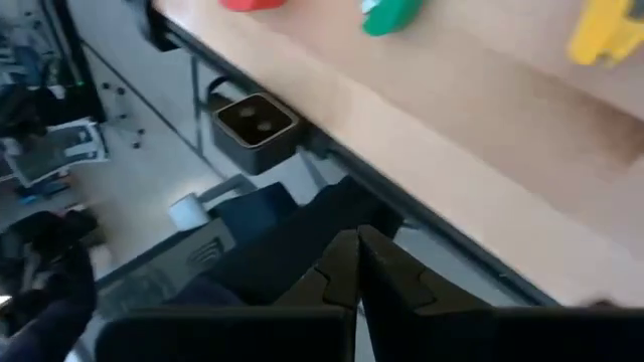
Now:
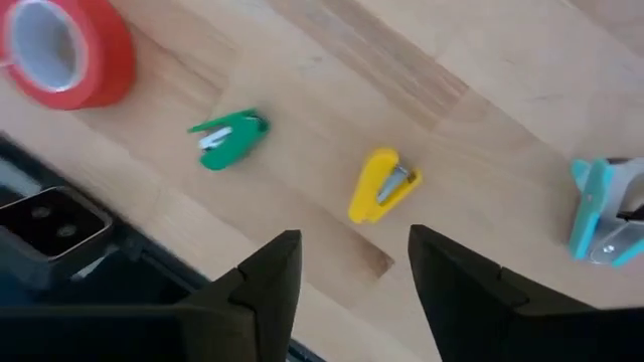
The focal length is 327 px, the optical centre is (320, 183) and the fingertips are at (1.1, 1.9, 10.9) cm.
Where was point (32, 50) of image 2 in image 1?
out of view
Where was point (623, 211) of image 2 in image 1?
out of view
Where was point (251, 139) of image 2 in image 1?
out of view
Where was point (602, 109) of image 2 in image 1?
out of view
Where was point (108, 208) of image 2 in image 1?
[295, 109]
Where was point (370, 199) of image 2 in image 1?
[613, 19]
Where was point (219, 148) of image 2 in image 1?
[382, 5]
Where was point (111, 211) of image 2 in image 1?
[298, 112]
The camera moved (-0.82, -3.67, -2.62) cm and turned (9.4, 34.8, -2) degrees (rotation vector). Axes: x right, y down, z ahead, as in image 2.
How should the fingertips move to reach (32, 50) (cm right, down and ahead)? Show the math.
Same point in image 1: out of view, so can't triangulate
Depth ≈ 16.9 cm
Right of the camera ≈ -15.1 cm
Down from the camera ≈ -7.0 cm
Offset = (right, down, depth) - fingertips = (-15.1, -7.0, 16.9) - (1.1, 1.9, 10.9) = (-16.2, -8.9, 6.0) cm
Between the fingers? no
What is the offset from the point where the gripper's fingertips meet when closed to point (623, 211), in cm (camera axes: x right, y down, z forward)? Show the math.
Same point in image 1: out of view, so can't triangulate
Depth ≈ 14.9 cm
Right of the camera ≈ 14.0 cm
Down from the camera ≈ 1.3 cm
Offset = (right, down, depth) - fingertips = (14.0, 1.3, 14.9) - (1.1, 1.9, 10.9) = (12.9, -0.6, 4.0) cm
Between the fingers? no
